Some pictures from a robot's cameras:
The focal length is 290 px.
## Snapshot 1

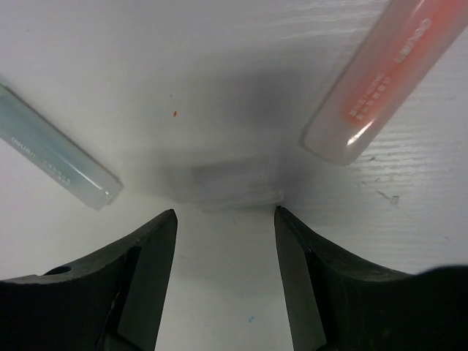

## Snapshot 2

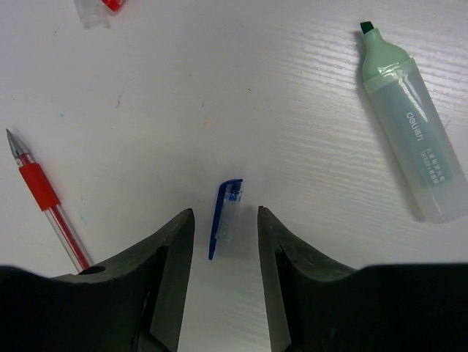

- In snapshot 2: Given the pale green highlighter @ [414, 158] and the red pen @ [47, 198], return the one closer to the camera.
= pale green highlighter
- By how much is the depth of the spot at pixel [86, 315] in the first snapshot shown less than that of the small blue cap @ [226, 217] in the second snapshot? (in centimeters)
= 10.5
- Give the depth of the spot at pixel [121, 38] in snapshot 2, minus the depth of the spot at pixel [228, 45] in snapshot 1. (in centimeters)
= 4.3
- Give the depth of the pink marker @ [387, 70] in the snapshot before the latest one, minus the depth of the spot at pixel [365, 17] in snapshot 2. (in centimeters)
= -4.1
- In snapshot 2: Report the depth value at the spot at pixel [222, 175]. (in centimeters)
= 16.3
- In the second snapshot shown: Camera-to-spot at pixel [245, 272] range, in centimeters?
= 16.8
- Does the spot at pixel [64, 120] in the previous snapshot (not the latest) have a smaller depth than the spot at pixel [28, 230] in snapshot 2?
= Yes
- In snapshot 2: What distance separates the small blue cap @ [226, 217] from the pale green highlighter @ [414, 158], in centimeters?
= 10.1
